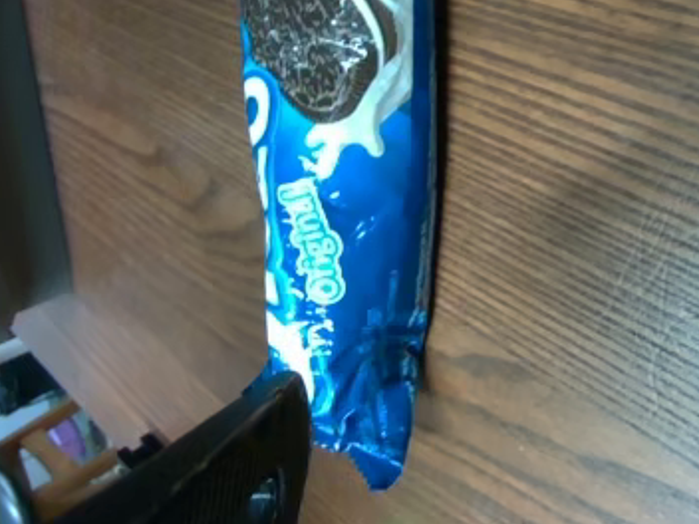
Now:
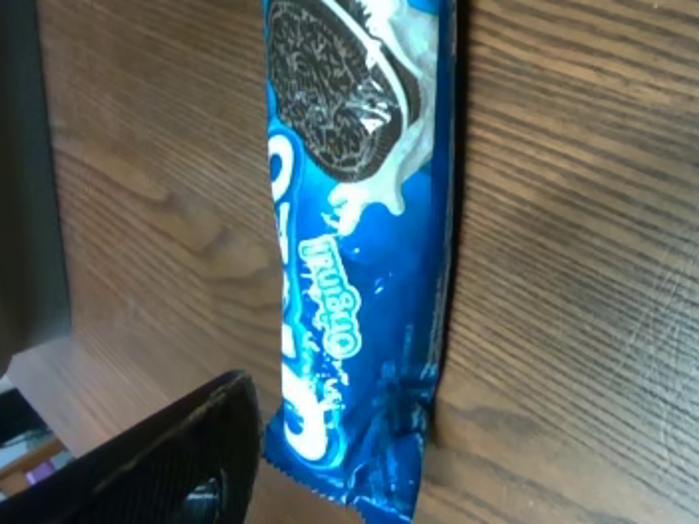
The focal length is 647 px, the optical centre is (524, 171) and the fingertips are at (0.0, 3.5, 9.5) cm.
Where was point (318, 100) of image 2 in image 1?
[291, 37]
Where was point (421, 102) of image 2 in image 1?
[398, 37]
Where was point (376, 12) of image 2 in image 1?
out of view
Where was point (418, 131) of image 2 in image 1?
[395, 69]
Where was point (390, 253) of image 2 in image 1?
[370, 196]
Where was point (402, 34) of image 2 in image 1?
out of view
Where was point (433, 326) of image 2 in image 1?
[420, 272]
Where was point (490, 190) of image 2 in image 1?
[474, 132]
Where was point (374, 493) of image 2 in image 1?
[365, 439]
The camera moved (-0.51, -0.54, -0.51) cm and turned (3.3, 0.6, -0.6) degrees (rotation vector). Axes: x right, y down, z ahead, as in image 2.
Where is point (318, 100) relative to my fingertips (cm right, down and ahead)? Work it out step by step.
Match in image 1: (291, 37)
Lens distortion: small
Corrected for the turn = (291, 37) rotated by (-3.3, -0.6, 0.6) degrees = (287, 73)
Disparity in x = 287 - 318 = -31 px
Pixels from centre = 287 - 524 = -237 px
Depth = (focal length * move right - pixels from centre * move ahead) / disparity = (647 * (-0.51) - (-237) * (-0.51)) / (-31) = (-329.97 - 120.87) / (-31) = -450.84 / (-31) = 14.5 cm
Right of the camera = (x - centre x) * depth / focal length = (318 - 524) * 14.5 / 647 = -4.6 cm
Down from the camera = (y - centre y) * depth / focal length = (100 - 171) * 14.5 / 647 = -1.6 cm
From the fingertips = (right, down, depth) - fingertips = (-4.6, -1.6, 14.5) - (0.0, 3.5, 9.5) = (-4.6, -5.1, 5.0) cm
Between the fingers? no
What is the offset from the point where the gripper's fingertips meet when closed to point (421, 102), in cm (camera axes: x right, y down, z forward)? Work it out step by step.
Match in image 1: (398, 37)
Lens distortion: small
Corrected for the turn = (398, 37) rotated by (-3.3, -0.6, 0.6) degrees = (393, 74)
Disparity in x = 393 - 421 = -28 px
Pixels from centre = 393 - 524 = -131 px
Depth = (focal length * move right - pixels from centre * move ahead) / disparity = (647 * (-0.51) - (-131) * (-0.51)) / (-28) = (-329.97 - 66.81) / (-28) = -396.78 / (-28) = 14.2 cm
Right of the camera = (x - centre x) * depth / focal length = (421 - 524) * 14.2 / 647 = -2.3 cm
Down from the camera = (y - centre y) * depth / focal length = (102 - 171) * 14.2 / 647 = -1.5 cm
From the fingertips = (right, down, depth) - fingertips = (-2.3, -1.5, 14.2) - (0.0, 3.5, 9.5) = (-2.3, -5.0, 4.7) cm
Between the fingers? no
